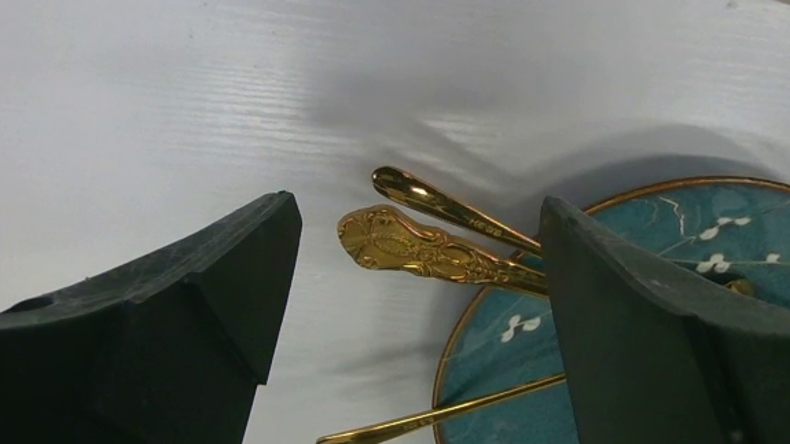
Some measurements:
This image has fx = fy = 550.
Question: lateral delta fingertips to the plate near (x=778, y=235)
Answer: 154 mm to the right

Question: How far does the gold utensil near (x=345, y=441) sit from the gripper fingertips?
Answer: 142 mm

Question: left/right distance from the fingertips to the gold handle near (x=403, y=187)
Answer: 4 mm to the left

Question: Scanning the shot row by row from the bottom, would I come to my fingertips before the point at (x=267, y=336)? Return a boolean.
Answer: False

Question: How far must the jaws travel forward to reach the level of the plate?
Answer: 34 mm

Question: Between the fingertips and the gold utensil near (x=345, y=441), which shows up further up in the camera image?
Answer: The fingertips

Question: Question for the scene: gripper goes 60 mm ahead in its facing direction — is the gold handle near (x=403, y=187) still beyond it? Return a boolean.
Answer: False

